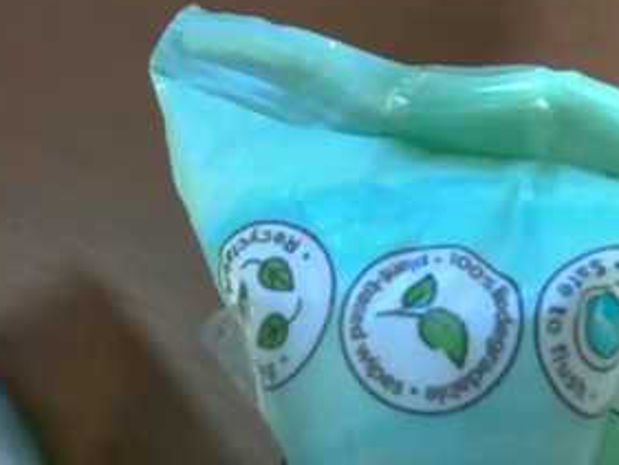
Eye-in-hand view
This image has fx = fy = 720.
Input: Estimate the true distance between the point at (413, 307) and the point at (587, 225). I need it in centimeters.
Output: 1.8 cm
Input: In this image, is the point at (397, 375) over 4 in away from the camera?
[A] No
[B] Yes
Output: A
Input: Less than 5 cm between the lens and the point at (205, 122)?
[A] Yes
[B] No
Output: B
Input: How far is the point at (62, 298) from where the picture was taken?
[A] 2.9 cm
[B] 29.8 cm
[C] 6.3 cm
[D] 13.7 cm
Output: D
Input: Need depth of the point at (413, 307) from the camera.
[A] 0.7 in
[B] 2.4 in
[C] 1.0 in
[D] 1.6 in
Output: B
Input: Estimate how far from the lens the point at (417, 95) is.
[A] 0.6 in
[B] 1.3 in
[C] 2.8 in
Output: C
